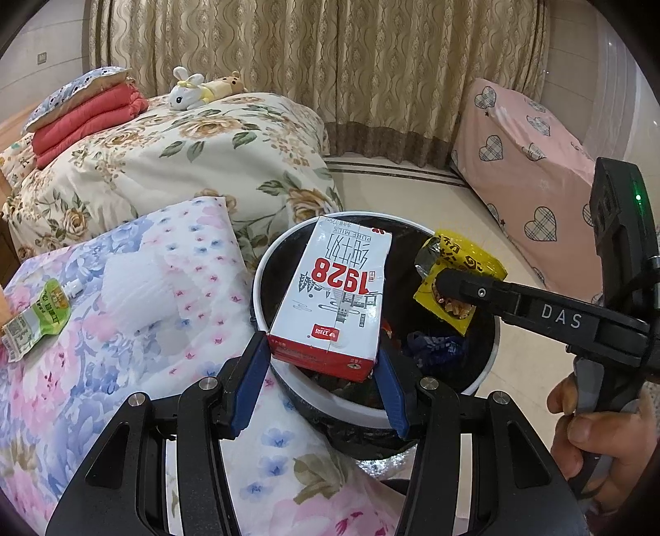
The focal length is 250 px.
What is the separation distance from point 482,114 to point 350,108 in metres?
0.894

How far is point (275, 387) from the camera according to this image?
161 mm

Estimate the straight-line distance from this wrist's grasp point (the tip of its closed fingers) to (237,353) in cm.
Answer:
7.8

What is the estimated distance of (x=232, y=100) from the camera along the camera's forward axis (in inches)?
28.76

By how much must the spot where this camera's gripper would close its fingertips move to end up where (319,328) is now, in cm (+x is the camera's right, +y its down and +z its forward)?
(0.1, -1.0, -2.3)

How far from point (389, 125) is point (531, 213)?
1.097 m

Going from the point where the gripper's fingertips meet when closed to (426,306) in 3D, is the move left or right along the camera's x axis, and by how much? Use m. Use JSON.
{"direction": "right", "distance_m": 0.074}

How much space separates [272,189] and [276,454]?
0.563 meters

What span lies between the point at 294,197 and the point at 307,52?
1.297 metres

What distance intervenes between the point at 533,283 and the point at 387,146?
132.7cm

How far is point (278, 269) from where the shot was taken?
208 millimetres

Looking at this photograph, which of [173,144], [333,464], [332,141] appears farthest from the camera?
[332,141]

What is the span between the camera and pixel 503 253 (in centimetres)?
107.5

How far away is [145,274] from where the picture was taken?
170 mm

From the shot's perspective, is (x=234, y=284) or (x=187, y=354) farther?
(x=234, y=284)

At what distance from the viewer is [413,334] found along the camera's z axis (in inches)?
8.76

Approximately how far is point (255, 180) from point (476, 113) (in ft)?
5.182

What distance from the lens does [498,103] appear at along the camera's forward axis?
1.009 m

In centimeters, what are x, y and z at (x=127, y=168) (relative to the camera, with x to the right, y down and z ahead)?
(-53.6, -29.1, 52.5)

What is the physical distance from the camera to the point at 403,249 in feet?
0.877

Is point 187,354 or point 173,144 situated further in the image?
point 173,144

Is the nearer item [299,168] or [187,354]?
[187,354]

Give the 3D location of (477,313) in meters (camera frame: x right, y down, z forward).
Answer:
(0.140, 0.037, 0.190)

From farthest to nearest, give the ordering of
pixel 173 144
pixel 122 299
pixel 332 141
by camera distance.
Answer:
pixel 332 141, pixel 173 144, pixel 122 299

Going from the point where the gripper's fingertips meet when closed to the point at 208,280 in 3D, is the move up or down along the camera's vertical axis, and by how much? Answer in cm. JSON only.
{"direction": "up", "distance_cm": 2.7}

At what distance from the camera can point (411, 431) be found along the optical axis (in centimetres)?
6.2

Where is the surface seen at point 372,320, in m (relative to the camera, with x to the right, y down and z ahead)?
(0.025, 0.022, 0.112)
